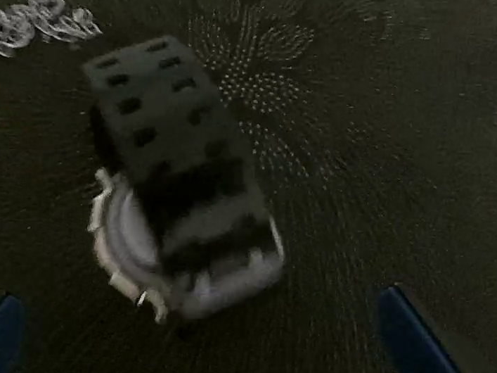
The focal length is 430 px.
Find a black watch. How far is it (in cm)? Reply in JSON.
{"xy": [181, 189], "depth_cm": 7.5}
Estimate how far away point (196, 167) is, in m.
0.08
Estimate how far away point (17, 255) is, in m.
0.13
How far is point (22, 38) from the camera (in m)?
0.16
